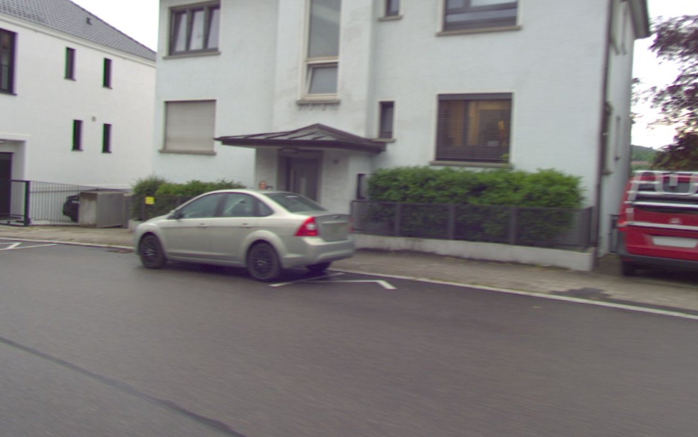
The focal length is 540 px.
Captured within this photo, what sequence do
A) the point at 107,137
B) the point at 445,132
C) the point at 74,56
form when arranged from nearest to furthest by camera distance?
the point at 445,132 < the point at 74,56 < the point at 107,137

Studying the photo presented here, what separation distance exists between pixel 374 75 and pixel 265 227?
6361mm

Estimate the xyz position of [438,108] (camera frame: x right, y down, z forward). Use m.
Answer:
(2.15, -2.55, 12.87)

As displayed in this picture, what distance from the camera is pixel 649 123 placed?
19.6m

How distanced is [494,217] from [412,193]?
1904 mm

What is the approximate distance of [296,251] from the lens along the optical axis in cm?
850

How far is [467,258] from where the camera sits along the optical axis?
37.2ft

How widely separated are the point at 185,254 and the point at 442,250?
533 centimetres

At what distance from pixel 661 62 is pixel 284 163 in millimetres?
13969

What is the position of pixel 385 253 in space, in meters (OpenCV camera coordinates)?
(0.83, 0.76, 12.49)

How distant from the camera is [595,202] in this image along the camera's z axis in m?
11.2

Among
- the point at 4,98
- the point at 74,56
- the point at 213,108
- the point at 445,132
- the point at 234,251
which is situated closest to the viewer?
the point at 234,251

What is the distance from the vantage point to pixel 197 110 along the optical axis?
17.0 metres

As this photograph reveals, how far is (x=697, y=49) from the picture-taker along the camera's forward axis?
16099 mm

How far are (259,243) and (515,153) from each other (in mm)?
6173

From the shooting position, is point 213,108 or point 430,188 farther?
point 213,108

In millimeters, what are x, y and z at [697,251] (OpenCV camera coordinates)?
(5680, 518, 8978)

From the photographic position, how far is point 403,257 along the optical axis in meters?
11.6

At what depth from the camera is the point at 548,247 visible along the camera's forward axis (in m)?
11.7

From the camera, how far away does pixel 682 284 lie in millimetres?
9032

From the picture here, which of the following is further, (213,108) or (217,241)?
(213,108)

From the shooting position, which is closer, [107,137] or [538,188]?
[538,188]

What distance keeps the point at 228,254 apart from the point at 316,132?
5312 mm
